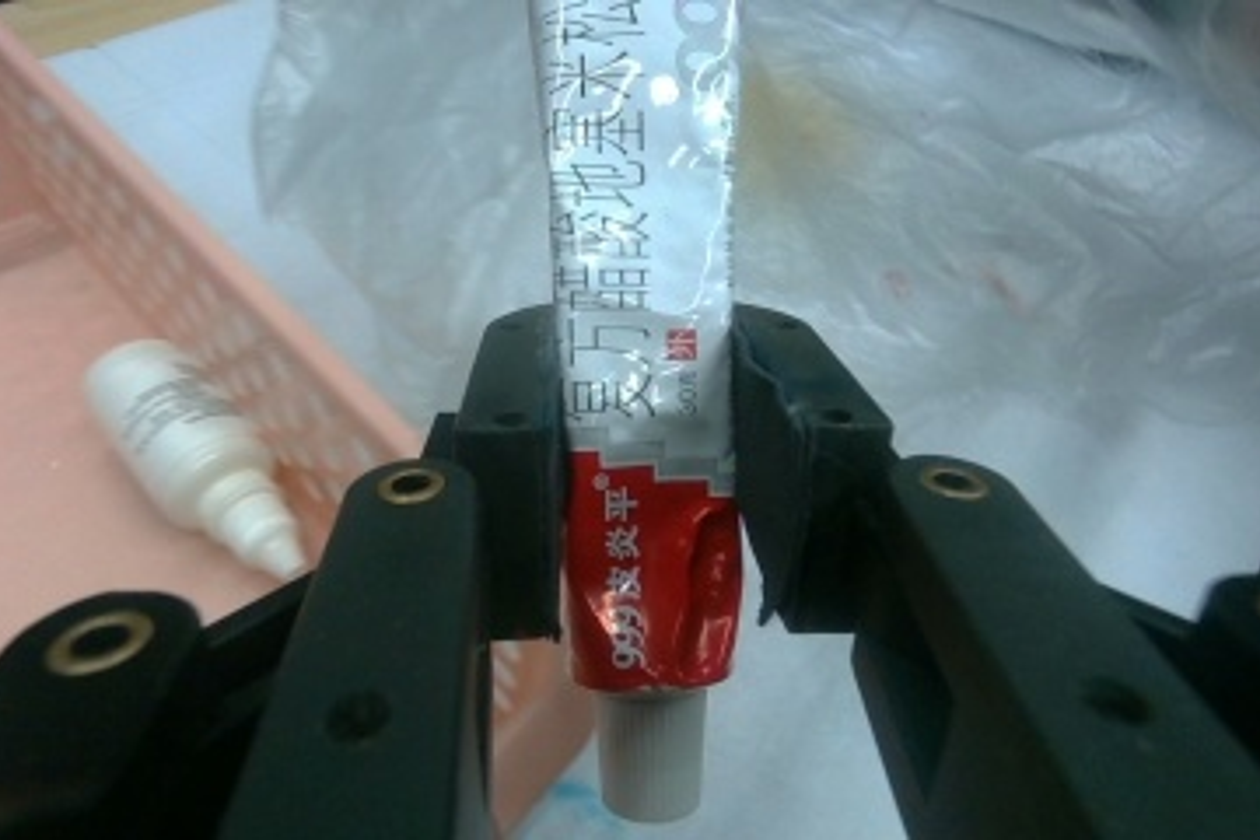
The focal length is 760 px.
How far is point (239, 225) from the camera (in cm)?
28.3
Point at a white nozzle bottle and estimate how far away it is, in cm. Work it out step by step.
Position in the image: (187, 442)
Edge pixels: (155, 501), (246, 425)
Span in pixels = sqrt((246 - 155)^2 + (501 - 425)^2) = 119 px
True span: about 3.1 cm
Distance from the camera = focal length * true span / span in pixels = 760 * 3.1 / 119 = 19.8 cm
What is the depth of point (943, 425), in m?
0.262
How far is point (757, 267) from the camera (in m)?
0.299
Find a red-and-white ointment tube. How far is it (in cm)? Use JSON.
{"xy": [635, 61], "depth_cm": 8.7}
